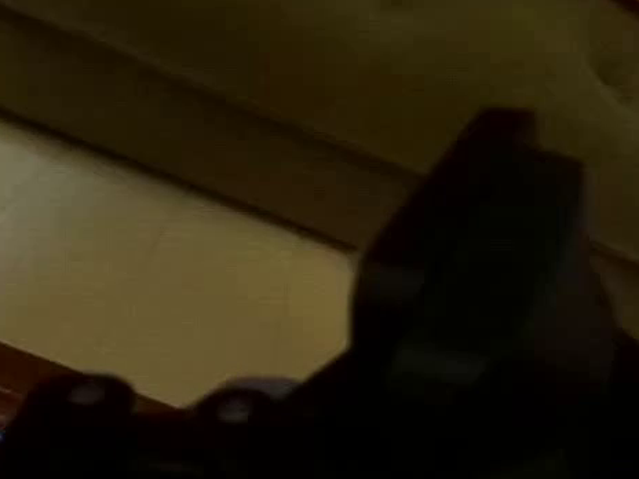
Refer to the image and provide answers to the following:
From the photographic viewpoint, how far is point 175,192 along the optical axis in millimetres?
665

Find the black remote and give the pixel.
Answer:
(496, 190)

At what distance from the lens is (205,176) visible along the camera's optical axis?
0.657 meters

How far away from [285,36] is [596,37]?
22.0 cm

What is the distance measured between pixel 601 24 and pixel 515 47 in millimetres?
85

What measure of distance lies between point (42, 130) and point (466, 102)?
0.279 metres

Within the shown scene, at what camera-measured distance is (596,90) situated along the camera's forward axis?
0.650m

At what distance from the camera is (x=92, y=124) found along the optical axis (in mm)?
641

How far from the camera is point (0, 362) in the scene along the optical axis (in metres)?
0.305

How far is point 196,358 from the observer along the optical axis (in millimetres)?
507

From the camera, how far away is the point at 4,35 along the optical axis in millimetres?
616

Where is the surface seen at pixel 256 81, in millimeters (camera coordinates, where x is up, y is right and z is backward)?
(96, -38, -612)

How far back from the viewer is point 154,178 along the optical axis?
67.2 cm

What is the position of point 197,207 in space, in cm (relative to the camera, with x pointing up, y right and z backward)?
(2.1, -8.0, -65.6)

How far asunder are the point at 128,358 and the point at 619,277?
0.340 m
